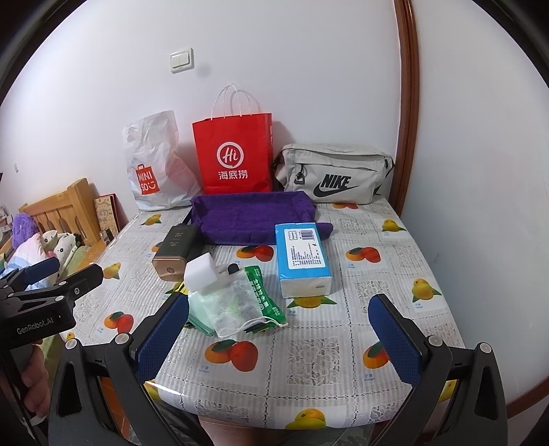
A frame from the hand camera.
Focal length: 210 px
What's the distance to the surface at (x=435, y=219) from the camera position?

547 mm

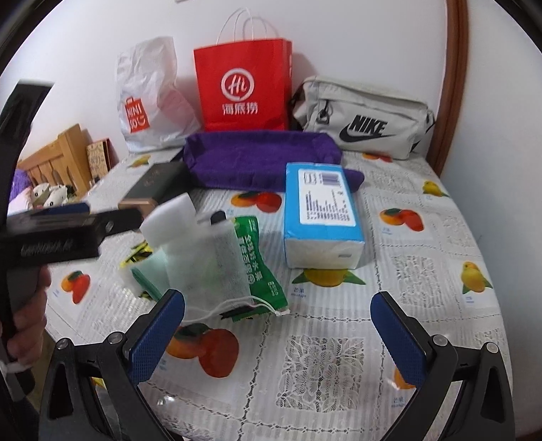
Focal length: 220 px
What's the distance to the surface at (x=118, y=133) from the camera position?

708 mm

